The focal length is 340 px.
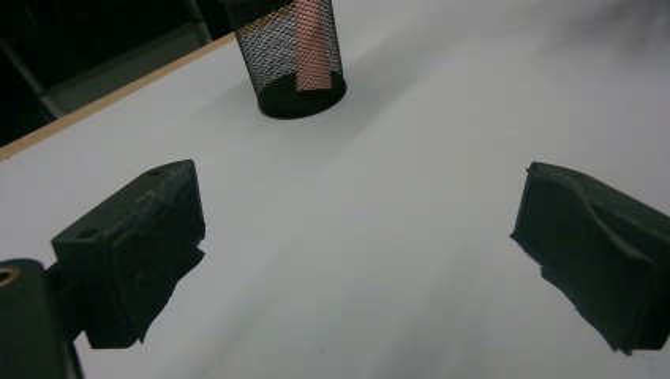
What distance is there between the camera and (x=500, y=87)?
0.902ft

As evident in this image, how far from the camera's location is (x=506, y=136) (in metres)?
0.228

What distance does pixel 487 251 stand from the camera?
0.545 ft

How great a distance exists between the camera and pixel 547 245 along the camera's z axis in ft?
0.251

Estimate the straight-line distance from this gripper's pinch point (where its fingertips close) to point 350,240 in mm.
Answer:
84

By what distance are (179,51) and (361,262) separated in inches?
72.90

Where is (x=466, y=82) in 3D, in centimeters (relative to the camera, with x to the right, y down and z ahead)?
(11.2, -9.0, 28.9)

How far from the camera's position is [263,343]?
5.95 inches

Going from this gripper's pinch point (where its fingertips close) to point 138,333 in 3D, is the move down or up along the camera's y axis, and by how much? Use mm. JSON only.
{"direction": "down", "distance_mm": 34}

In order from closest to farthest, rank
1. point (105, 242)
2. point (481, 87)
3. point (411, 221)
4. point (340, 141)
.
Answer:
1. point (105, 242)
2. point (411, 221)
3. point (340, 141)
4. point (481, 87)

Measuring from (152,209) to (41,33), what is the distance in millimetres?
1779

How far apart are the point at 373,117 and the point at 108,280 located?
0.235 metres

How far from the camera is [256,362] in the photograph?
0.477ft

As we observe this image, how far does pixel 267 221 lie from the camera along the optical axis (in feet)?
0.680

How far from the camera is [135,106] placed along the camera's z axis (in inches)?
14.78

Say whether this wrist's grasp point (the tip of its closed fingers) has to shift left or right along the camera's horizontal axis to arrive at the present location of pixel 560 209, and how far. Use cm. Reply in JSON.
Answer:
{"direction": "right", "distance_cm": 4.3}

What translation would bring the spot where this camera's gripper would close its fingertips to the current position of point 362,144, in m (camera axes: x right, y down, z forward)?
(0.015, -0.028, 0.141)

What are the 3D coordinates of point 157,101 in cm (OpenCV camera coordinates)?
(-19.5, -9.6, 37.4)

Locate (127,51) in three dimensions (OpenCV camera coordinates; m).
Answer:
(-0.953, -0.636, 1.560)

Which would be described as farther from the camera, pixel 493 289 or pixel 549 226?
pixel 493 289

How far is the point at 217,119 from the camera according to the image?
12.51 inches

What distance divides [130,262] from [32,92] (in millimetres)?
1668

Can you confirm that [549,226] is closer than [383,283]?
Yes

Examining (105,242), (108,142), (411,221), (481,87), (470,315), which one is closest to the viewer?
(105,242)

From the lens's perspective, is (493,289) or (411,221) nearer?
(493,289)

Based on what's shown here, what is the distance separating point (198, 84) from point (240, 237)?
10.30 inches

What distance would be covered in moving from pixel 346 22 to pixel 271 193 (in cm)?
32.7
